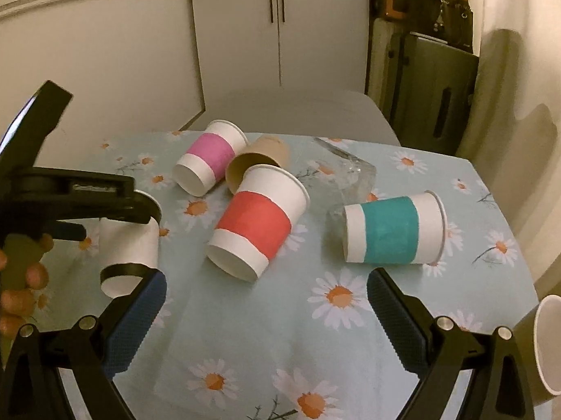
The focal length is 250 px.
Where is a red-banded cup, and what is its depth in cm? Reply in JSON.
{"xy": [271, 199], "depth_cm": 21.5}
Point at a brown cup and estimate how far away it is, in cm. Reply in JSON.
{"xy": [271, 150], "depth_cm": 27.8}
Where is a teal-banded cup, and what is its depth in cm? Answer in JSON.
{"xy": [397, 229], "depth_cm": 18.8}
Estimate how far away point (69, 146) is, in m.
0.65
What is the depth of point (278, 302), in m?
0.21
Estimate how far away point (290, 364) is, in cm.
16.3
